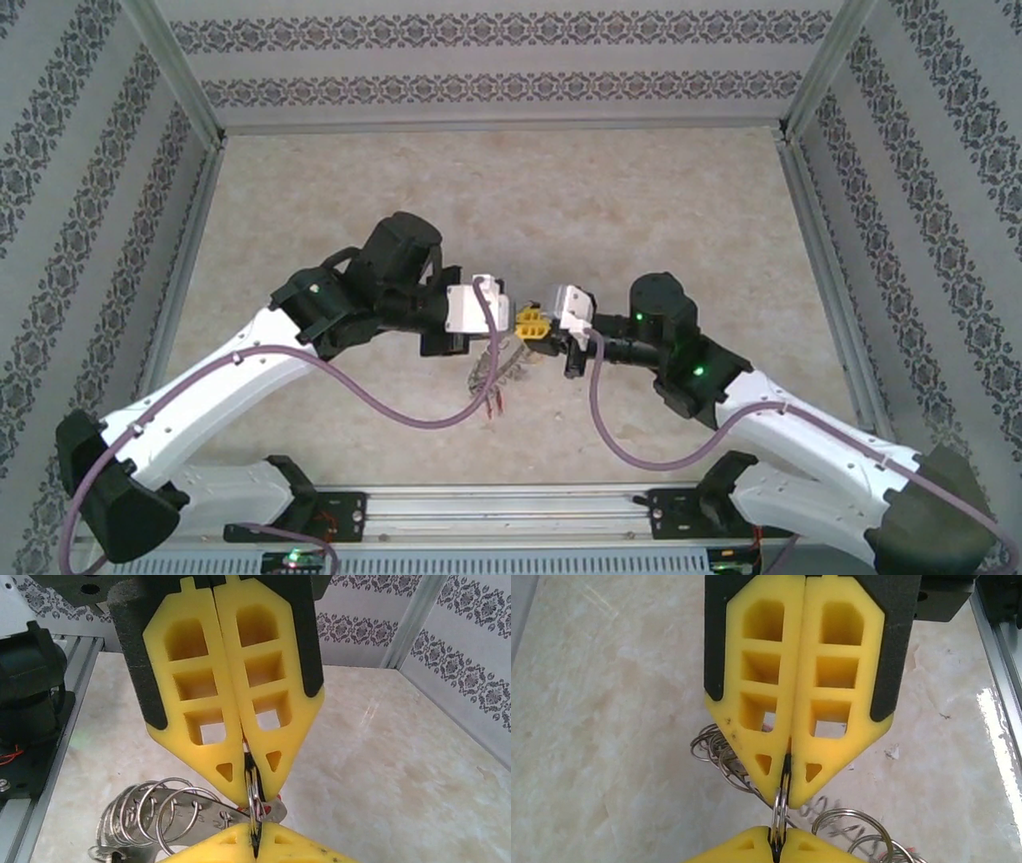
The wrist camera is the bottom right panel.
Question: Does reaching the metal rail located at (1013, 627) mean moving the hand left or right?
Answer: Right

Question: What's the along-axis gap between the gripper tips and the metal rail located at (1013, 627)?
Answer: 26.7 cm

